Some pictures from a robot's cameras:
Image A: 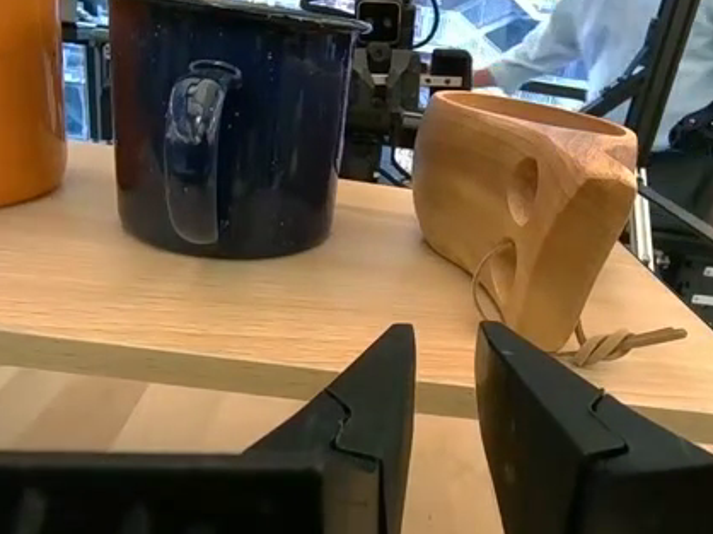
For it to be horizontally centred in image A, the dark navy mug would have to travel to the right.
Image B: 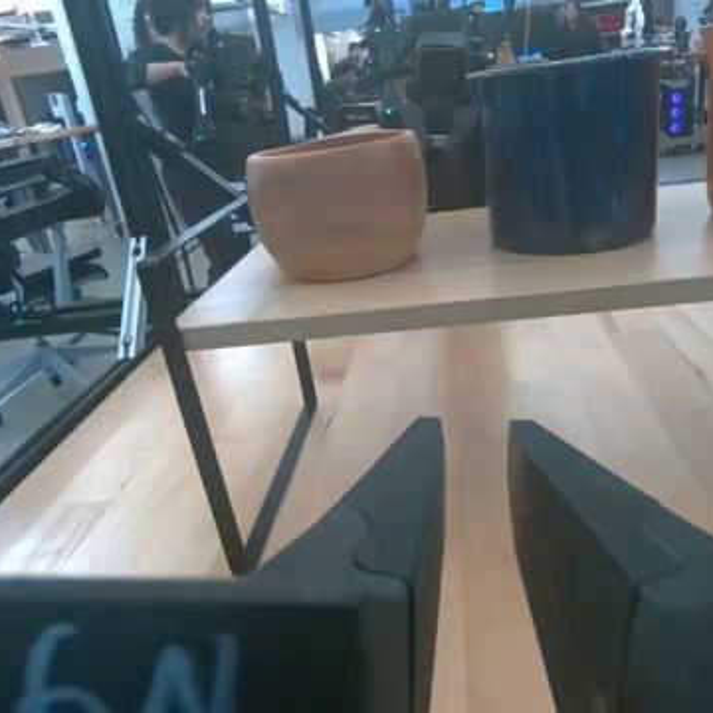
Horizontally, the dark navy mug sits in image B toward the right.
